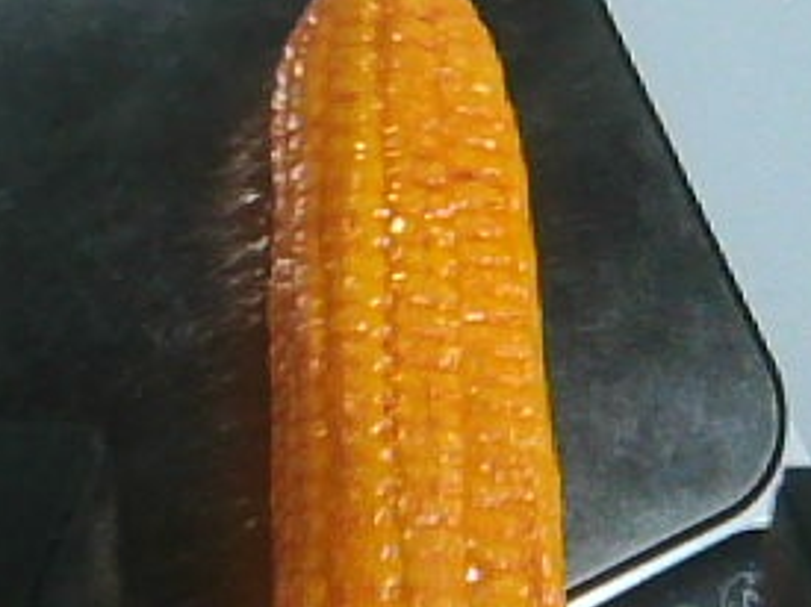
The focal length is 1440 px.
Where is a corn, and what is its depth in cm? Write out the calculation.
Location: (411, 384)
Edge pixels: (269, 405), (550, 405)
Size in the image = 550 − 269 = 281 px
Real size ≈ 3.9 cm
Depth = focal length × real size ÷ size in the image = 1440 × 3.9 ÷ 281 = 20.0 cm
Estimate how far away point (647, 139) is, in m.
0.26
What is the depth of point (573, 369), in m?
0.24
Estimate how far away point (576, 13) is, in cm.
26.2
